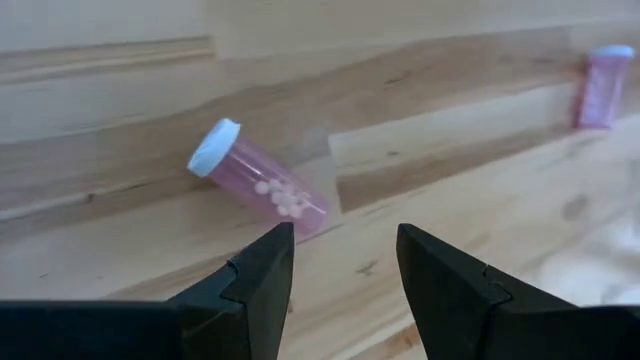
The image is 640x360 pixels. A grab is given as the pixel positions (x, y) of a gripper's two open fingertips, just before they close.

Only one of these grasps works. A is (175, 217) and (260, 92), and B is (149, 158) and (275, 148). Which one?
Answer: A

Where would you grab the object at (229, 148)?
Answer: [[190, 216], [248, 90]]

